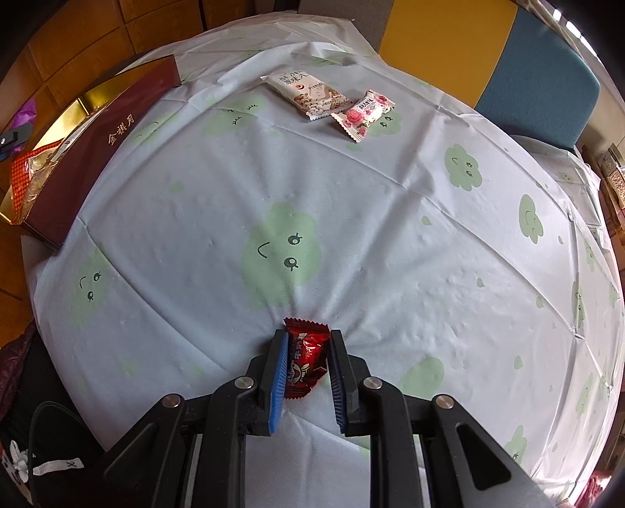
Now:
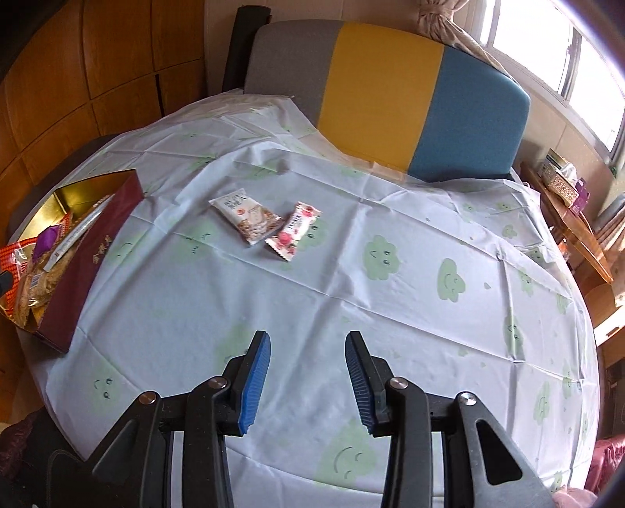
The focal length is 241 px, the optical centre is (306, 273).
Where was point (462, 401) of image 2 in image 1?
on the gripper
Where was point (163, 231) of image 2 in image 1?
[198, 109]
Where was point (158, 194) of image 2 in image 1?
[197, 79]
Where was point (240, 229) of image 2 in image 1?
[298, 103]
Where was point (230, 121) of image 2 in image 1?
[284, 27]
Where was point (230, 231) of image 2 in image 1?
[284, 106]
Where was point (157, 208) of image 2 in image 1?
[195, 88]
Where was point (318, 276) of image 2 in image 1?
[394, 164]
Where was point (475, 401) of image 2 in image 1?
on the gripper
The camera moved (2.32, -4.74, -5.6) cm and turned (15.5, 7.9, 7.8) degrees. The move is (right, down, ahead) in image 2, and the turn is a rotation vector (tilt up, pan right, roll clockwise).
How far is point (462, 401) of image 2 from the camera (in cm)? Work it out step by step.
Same point in image 1: it moves with the camera, so can't triangulate
Estimated depth ≈ 6.0 cm
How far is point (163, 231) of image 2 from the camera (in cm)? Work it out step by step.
Same point in image 1: (198, 109)
Lens distortion: too large to triangulate
Estimated depth ≈ 27.1 cm
